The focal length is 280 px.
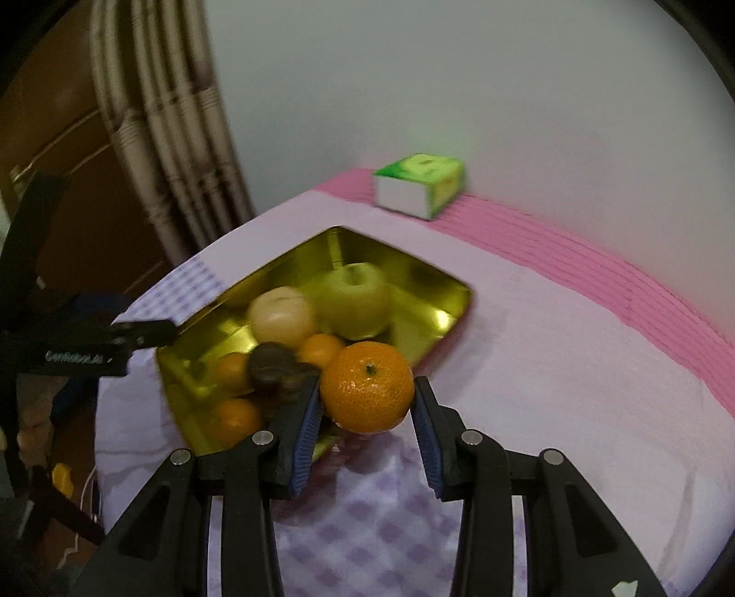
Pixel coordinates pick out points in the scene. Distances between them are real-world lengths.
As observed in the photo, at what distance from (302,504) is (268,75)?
34.69 inches

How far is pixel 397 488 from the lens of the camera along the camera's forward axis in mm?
161

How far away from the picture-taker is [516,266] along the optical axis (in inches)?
11.77

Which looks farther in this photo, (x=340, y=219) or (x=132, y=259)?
(x=132, y=259)

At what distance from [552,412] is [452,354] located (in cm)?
10.1

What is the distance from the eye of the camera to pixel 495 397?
197 millimetres

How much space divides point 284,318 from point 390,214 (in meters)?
0.258

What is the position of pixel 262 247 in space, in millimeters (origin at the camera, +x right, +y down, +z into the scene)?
(-144, -90, 375)

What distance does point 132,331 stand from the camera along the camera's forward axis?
4.80 inches

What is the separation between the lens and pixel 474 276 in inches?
11.57

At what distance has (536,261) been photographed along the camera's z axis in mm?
305

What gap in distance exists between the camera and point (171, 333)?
16.0 cm

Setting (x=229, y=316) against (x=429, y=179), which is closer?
(x=229, y=316)

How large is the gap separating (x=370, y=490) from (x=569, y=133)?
46.5cm

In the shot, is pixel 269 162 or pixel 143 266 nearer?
pixel 269 162

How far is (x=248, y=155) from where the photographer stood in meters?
0.852

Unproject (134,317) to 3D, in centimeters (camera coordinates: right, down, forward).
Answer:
(-33.0, 1.0, 30.7)
